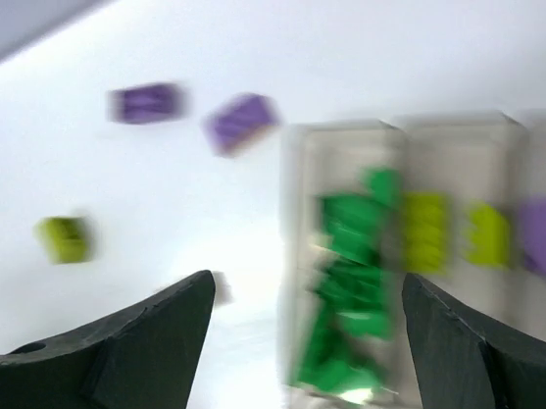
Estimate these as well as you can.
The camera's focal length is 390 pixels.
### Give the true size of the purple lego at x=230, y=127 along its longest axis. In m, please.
It comes to about 0.059 m.

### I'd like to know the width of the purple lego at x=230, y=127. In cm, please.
3.1 cm wide.

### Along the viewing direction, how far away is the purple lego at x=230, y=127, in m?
I'd estimate 0.344 m.

